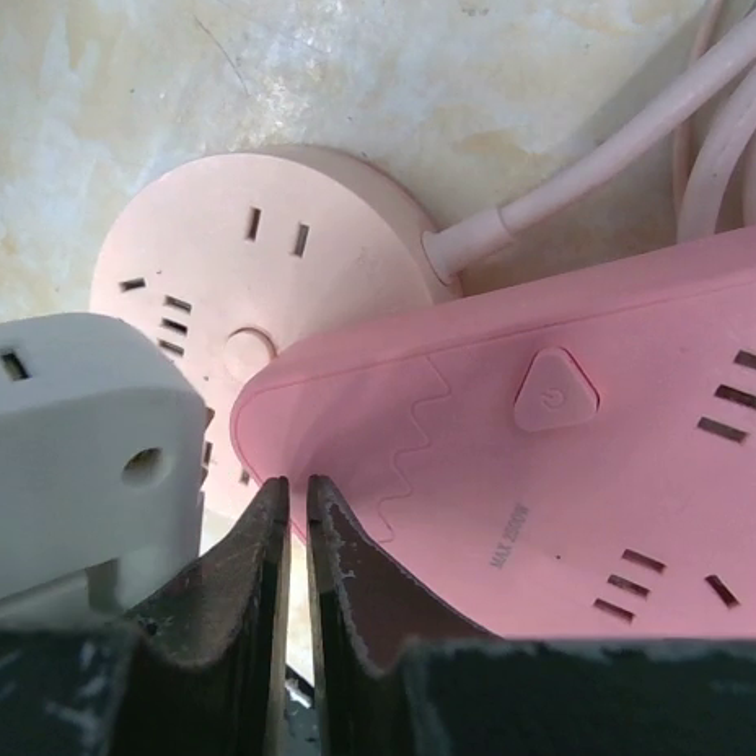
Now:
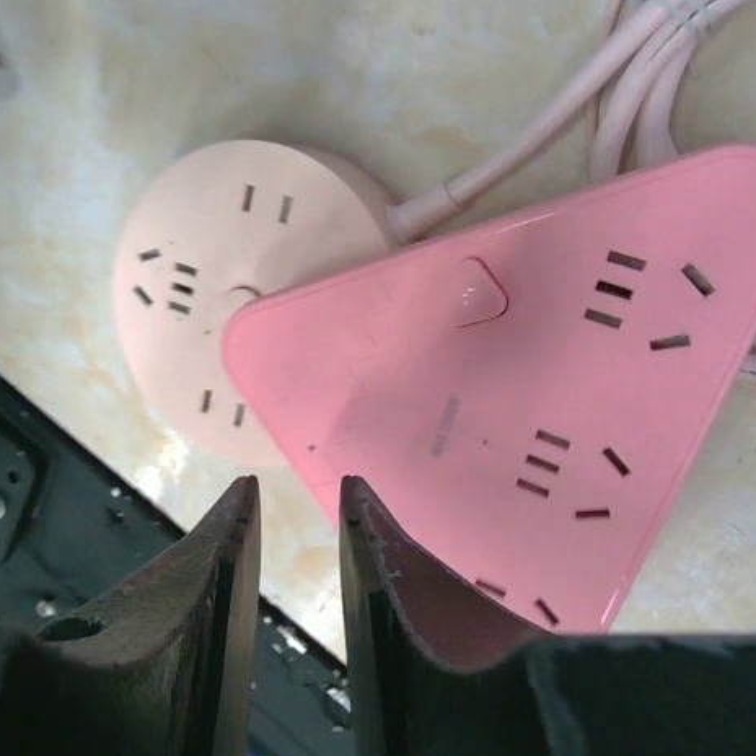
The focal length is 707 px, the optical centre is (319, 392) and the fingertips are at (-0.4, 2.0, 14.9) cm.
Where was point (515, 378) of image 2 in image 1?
[602, 491]
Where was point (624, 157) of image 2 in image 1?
[730, 191]
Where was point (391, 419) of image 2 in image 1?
[442, 522]
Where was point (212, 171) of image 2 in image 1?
[210, 190]
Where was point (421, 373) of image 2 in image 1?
[482, 477]
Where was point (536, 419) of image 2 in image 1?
[625, 537]
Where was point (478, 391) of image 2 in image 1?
[553, 502]
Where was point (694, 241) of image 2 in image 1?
out of view
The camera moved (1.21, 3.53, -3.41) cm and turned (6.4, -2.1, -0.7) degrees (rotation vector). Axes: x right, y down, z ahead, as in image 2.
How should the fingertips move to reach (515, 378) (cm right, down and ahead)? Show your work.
Match in image 1: (602, 491)
Lens distortion: small
With the camera's turn undone = (602, 491) rotated by (-6.4, 2.1, 0.7) degrees = (638, 579)
Disparity in y = 579 - 378 = 201 px
Pixels from centre = 579 - 392 = 187 px
Depth = (focal length · move down - pixels from centre · move ahead) / disparity = (707 · 3.53 - 187 · (-3.41)) / 201 = (2495.71 - (-637.67)) / 201 = 3133.38 / 201 = 15.6 cm
Right of the camera = (x - centre x) · depth / focal length = (515 - 319) · 15.6 / 707 = 4.3 cm
Down from the camera = (y - centre y) · depth / focal length = (378 - 392) · 15.6 / 707 = -0.3 cm
Offset = (right, down, depth) - fingertips = (4.3, -0.3, 15.6) - (-0.4, 2.0, 14.9) = (4.7, -2.3, 0.7) cm
Between the fingers? no
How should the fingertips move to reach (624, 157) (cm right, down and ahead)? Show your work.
Match in image 1: (730, 191)
Lens distortion: small
With the camera's turn undone = (730, 191) rotated by (-6.4, 2.1, 0.7) degrees = (757, 276)
Disparity in x = 757 - 624 = 133 px
Pixels from centre = 757 - 319 = 438 px
Depth = (focal length · move right - pixels from centre · move ahead) / disparity = (707 · 1.21 - 438 · (-3.41)) / 133 = (855.47 - (-1493.58)) / 133 = 2349.05 / 133 = 17.7 cm
Right of the camera = (x - centre x) · depth / focal length = (624 - 319) · 17.7 / 707 = 7.6 cm
Down from the camera = (y - centre y) · depth / focal length = (157 - 392) · 17.7 / 707 = -5.9 cm
Offset = (right, down, depth) - fingertips = (7.6, -5.9, 17.7) - (-0.4, 2.0, 14.9) = (8.0, -7.9, 2.8) cm
Between the fingers? no
